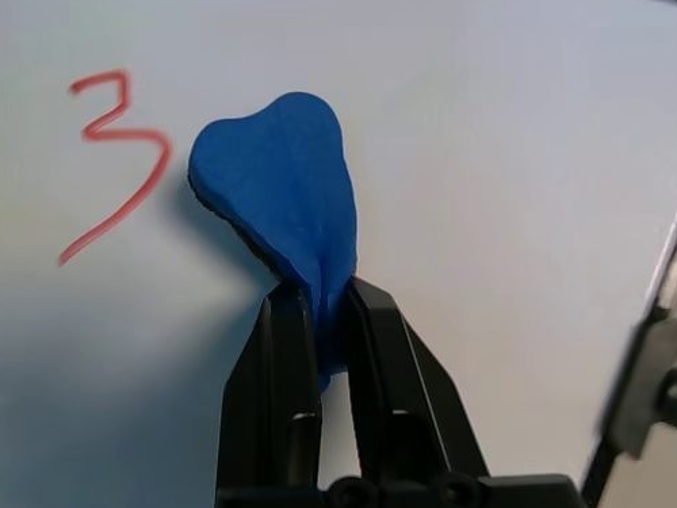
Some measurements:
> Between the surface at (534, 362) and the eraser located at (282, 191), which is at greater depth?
The surface at (534, 362), I'd say.
